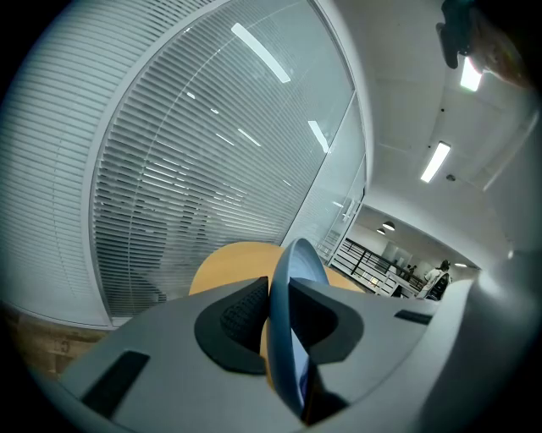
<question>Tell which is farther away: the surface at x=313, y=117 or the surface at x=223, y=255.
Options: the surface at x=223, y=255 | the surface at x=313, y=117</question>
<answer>the surface at x=313, y=117</answer>
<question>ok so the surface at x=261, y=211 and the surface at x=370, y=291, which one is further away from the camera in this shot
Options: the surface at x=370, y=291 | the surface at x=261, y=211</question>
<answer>the surface at x=370, y=291</answer>
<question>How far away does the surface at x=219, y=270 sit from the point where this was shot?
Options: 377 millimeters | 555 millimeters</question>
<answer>377 millimeters</answer>
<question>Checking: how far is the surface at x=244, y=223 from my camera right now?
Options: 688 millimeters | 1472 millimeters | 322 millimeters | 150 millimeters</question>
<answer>688 millimeters</answer>
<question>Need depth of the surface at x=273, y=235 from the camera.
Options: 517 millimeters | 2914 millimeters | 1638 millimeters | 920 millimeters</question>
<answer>920 millimeters</answer>
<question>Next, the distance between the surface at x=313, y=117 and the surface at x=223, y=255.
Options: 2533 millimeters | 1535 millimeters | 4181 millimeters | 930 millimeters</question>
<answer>930 millimeters</answer>
